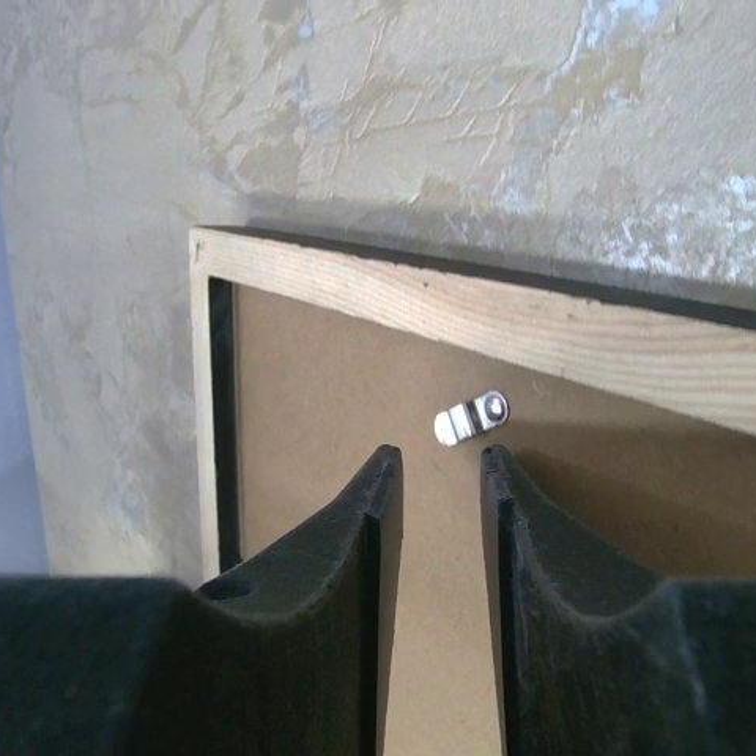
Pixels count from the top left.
Input: How far is it, along the gripper's heading, from the fingertips to the small metal clip? Answer in cm.
Output: 1.0 cm
Input: Lateral shift needed to align the end effector with the small metal clip? Answer in cm.
Output: 0.7 cm to the right
